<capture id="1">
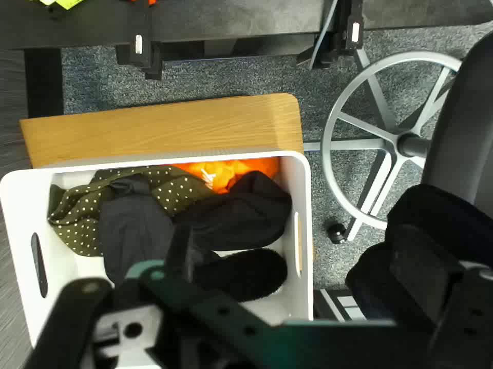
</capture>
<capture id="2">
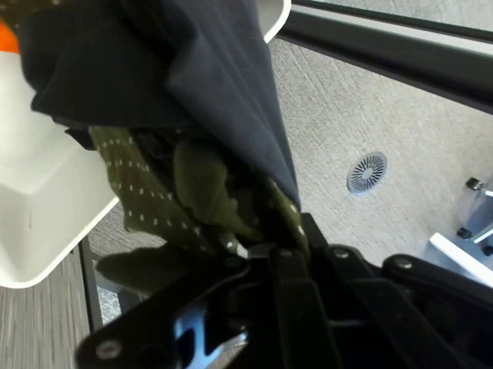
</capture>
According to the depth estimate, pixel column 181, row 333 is 9.3 centimeters from the camera.
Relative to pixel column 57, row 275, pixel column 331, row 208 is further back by 106.2 centimeters.
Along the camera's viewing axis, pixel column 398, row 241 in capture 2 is 246.9 centimeters out.
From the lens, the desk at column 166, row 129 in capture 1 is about 60.0 centimeters away.
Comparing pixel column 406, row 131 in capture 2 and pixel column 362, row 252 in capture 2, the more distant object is pixel column 362, row 252 in capture 2.
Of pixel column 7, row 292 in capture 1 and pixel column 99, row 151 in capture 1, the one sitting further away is pixel column 7, row 292 in capture 1.
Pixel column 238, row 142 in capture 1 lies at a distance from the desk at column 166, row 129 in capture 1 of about 12.0 centimeters.
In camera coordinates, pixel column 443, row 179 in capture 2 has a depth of 230.8 centimeters.
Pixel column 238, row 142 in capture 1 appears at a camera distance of 61.4 centimeters.
